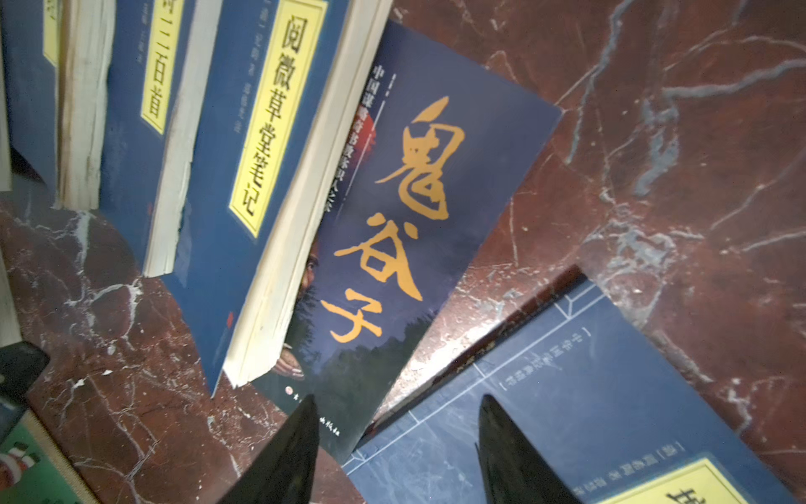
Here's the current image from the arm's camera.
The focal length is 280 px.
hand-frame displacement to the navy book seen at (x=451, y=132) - 2.3cm right, 7.5cm up and 6.7cm forward
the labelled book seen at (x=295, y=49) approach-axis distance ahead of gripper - 7.1cm
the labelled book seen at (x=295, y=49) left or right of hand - left
